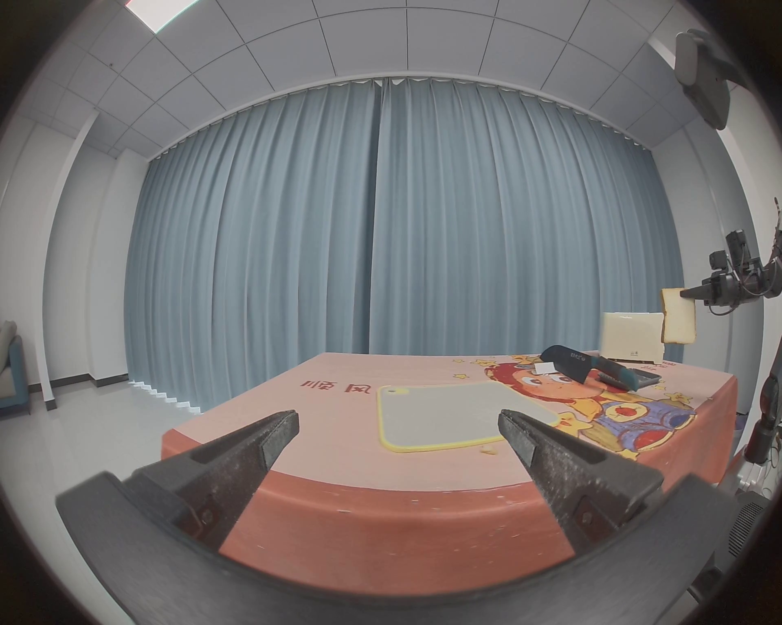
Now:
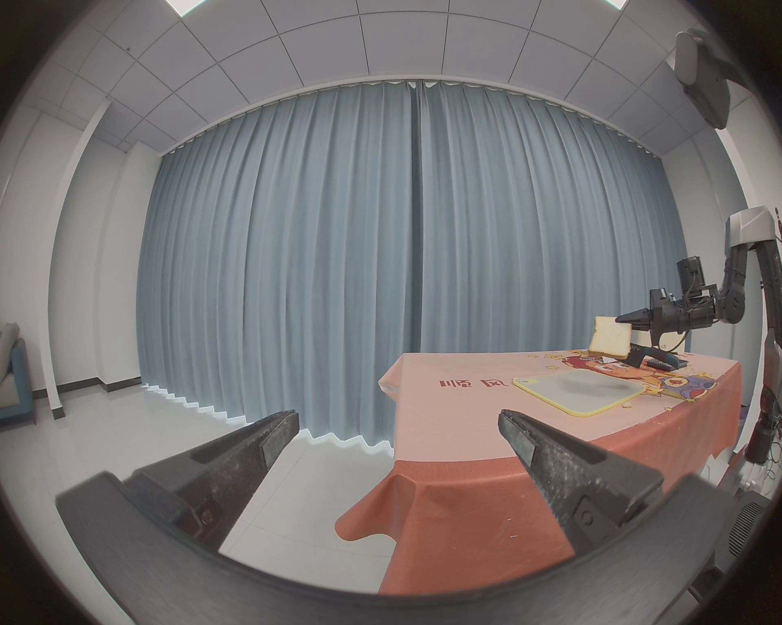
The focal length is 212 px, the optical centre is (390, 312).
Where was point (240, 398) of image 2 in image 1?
[211, 394]
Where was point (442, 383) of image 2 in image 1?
[305, 384]
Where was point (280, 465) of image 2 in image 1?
hidden
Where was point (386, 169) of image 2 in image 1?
[344, 168]
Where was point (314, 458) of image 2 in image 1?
hidden
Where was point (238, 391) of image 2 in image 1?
[208, 386]
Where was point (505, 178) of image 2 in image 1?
[467, 171]
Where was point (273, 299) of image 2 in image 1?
[236, 299]
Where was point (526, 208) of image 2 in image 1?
[489, 202]
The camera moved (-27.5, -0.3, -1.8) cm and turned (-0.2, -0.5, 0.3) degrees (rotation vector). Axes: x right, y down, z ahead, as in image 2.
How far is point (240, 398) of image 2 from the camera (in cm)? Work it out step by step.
Match in image 1: (211, 394)
Lens distortion: too large to triangulate
Estimated depth ≈ 132.9 cm
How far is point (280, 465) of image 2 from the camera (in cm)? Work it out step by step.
Match in image 1: hidden, so can't triangulate
Estimated depth ≈ 96.2 cm
